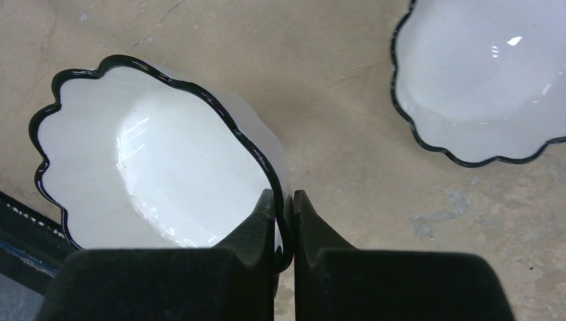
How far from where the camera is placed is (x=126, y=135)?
16.2 cm

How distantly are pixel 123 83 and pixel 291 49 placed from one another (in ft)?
0.427

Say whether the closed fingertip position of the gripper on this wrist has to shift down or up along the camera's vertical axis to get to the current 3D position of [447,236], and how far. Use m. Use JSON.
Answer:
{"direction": "down", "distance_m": 0.052}

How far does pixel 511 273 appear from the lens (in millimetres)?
281

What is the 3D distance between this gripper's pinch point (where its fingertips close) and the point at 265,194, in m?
0.020

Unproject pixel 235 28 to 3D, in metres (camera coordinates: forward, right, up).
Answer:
(0.221, -0.040, 0.105)

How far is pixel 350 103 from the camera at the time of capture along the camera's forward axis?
0.769 feet

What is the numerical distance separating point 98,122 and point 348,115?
0.569 feet

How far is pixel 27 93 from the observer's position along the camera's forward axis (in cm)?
26.4

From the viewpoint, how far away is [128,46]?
236mm

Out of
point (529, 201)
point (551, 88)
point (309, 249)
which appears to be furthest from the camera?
point (529, 201)

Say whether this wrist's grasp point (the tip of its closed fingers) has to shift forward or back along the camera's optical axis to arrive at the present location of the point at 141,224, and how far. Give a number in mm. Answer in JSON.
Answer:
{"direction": "forward", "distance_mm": 33}

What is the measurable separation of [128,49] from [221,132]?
15.6cm

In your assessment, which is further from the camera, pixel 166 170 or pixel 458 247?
pixel 458 247

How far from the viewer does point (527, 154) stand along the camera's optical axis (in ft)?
0.626

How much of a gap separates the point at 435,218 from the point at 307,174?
0.412ft

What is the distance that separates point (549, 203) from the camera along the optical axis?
0.814ft

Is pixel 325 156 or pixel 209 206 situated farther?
pixel 325 156

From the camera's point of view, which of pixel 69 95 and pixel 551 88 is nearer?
pixel 69 95

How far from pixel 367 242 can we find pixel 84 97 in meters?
0.254

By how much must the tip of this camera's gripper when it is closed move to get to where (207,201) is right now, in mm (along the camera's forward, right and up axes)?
(18, -45, -6)

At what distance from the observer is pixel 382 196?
26.5 cm

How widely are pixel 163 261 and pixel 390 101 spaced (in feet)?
0.746

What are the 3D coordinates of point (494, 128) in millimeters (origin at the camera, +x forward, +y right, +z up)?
(213, 153, 27)

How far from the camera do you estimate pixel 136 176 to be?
17.4 centimetres

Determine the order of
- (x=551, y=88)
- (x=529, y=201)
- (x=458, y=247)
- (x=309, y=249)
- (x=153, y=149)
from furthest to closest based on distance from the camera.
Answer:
(x=458, y=247) → (x=529, y=201) → (x=551, y=88) → (x=153, y=149) → (x=309, y=249)

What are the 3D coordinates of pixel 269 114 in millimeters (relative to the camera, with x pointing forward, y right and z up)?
(246, -16, 43)
